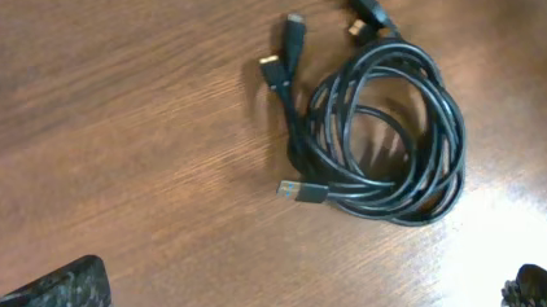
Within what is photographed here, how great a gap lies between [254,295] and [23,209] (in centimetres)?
15.1

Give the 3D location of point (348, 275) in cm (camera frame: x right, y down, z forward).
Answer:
(5.2, 8.4, 29.2)

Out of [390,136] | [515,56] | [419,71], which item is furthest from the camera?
[515,56]

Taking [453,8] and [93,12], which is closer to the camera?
[93,12]

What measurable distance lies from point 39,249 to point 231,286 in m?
0.118

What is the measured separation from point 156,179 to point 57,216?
6.1 centimetres

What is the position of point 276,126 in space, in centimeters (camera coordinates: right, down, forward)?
(0.3, -1.9, 29.7)

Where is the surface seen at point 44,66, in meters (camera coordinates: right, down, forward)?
(-0.146, -0.056, 0.284)

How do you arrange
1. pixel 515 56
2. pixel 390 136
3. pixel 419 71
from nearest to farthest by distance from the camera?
pixel 419 71
pixel 390 136
pixel 515 56

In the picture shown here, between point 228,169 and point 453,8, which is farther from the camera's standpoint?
point 453,8

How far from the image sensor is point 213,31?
0.299 metres

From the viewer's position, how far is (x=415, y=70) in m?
0.284

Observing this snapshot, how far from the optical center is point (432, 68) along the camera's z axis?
282 mm

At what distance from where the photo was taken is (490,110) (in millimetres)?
319

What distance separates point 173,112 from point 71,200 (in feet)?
0.269

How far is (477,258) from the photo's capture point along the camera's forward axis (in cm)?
30.5

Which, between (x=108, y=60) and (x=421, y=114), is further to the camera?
(x=421, y=114)

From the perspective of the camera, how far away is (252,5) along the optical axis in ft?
1.000

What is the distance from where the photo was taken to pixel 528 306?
3.41 inches

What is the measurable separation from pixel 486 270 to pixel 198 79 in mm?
253

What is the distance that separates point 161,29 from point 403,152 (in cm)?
19.4

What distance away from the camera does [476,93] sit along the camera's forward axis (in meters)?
0.319

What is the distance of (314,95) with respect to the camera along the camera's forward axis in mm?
287
